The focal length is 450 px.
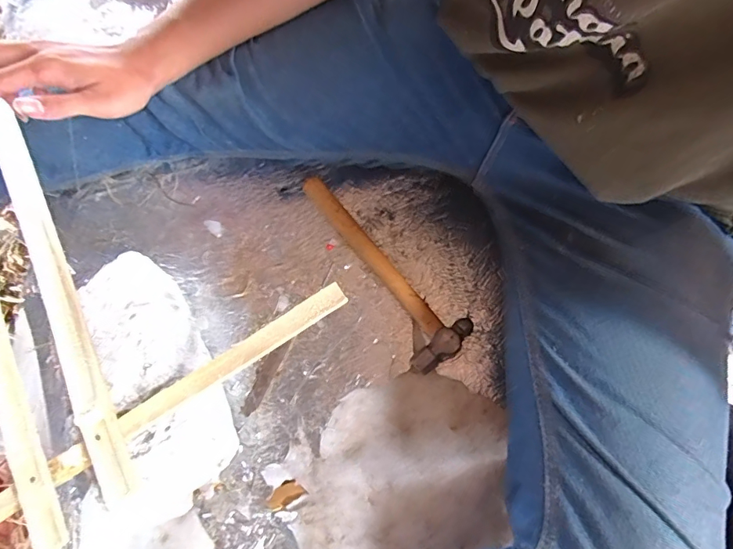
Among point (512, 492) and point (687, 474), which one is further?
point (512, 492)

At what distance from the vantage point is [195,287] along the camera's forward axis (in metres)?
0.551

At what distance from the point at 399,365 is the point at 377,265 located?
116 mm

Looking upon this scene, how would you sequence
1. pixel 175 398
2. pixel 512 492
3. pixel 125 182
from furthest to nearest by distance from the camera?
pixel 125 182 > pixel 175 398 > pixel 512 492

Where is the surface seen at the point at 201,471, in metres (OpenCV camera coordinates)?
(-0.155, 0.186, 0.429)

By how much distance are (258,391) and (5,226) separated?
1.050 metres

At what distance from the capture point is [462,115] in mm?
424

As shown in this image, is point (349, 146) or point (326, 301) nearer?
point (326, 301)

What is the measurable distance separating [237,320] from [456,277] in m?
0.260

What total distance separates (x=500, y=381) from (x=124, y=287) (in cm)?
39.4

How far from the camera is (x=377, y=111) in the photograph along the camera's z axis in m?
0.462

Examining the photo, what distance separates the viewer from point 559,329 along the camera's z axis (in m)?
0.356

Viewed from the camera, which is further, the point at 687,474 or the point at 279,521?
the point at 279,521

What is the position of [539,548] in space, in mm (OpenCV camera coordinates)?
(123, 194, 306)

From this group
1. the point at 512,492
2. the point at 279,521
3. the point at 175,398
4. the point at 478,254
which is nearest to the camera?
the point at 512,492

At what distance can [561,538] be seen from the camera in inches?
11.86

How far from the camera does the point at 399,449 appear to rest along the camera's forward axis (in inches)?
18.10

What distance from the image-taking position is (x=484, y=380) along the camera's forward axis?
0.473 meters

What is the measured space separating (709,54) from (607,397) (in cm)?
22.8

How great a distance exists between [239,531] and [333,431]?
0.130 m

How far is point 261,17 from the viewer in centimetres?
44.5

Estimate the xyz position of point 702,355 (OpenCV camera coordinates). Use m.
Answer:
(0.253, 0.061, 0.321)

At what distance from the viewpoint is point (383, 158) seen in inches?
19.49
